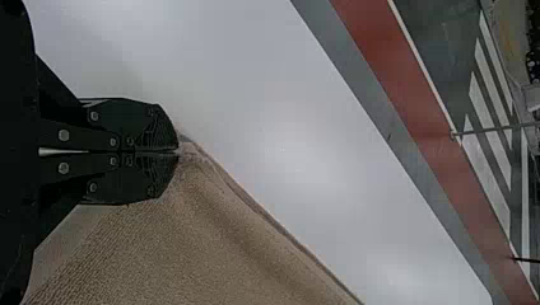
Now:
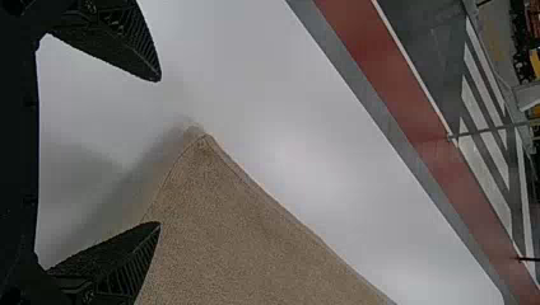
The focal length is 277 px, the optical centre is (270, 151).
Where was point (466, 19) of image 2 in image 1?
[480, 14]
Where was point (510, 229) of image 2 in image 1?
[507, 229]
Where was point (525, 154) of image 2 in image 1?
[529, 155]
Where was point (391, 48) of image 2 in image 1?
[400, 41]
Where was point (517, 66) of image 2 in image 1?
[529, 65]
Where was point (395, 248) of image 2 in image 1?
[382, 249]
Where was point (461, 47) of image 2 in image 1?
[473, 42]
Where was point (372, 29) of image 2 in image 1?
[381, 20]
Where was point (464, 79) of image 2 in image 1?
[473, 75]
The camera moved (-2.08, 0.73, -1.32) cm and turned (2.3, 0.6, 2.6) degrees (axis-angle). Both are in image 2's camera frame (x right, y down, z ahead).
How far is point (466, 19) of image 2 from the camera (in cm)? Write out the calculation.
In image 1: (480, 14)
Lens distortion: small
With the camera's turn undone = (480, 14) rotated by (-2.3, -0.6, -2.6) degrees = (466, 20)
Parallax in y = 20 − 19 = 1 px, too small to triangulate
Estimated depth ≈ 508.8 cm
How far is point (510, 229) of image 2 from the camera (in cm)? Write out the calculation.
In image 1: (507, 229)
Lens distortion: small
With the camera's turn undone = (507, 229) rotated by (-2.3, -0.6, -2.6) degrees = (508, 230)
Parallax in x = 508 − 510 = -2 px, too small to triangulate
Estimated depth ≈ 432.1 cm
